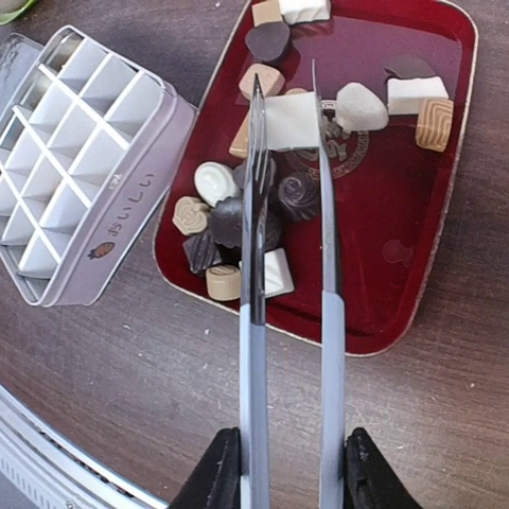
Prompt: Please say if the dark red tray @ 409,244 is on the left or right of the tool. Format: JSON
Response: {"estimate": "right"}

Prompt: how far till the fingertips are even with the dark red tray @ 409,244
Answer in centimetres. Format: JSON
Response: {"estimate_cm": 12.5}

